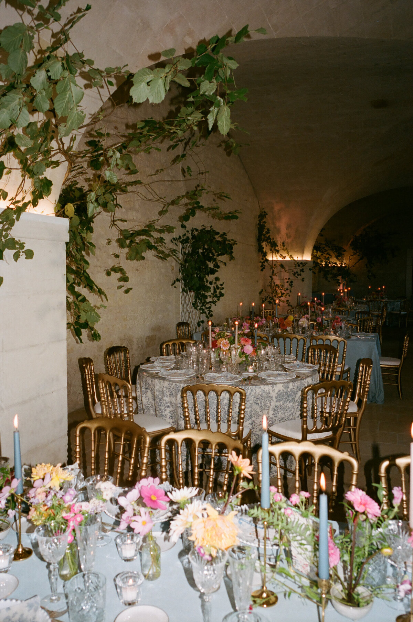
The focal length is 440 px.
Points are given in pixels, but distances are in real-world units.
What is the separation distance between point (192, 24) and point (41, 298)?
1997 mm

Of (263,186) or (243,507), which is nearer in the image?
(243,507)

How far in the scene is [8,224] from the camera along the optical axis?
86.7 inches

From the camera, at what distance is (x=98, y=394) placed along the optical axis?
4.85 m

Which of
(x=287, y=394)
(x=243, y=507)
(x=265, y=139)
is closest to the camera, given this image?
(x=243, y=507)

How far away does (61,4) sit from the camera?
173 cm

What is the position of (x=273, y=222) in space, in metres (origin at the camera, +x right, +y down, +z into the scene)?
(1.62, -2.15, 10.73)

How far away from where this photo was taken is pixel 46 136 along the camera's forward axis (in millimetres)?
2033

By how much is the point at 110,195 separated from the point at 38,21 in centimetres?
101

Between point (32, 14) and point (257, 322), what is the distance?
4.75 metres

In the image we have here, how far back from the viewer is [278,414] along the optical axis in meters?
3.60

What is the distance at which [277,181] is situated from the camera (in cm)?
964

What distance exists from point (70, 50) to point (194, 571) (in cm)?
264

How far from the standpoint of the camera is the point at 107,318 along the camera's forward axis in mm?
5645

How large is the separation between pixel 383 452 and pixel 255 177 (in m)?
6.96

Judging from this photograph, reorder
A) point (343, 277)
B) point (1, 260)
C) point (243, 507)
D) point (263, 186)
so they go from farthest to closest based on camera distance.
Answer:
point (343, 277) → point (263, 186) → point (1, 260) → point (243, 507)

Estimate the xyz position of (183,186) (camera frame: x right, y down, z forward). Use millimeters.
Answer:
(-379, -2100, 7480)

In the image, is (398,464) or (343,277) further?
(343,277)

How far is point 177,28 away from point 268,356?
2.70 meters

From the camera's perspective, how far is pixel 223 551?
117 cm

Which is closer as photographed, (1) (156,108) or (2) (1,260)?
(2) (1,260)

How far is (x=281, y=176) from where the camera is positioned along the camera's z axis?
948cm

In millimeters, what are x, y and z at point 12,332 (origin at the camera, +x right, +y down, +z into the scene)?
(-1091, 123, 2506)
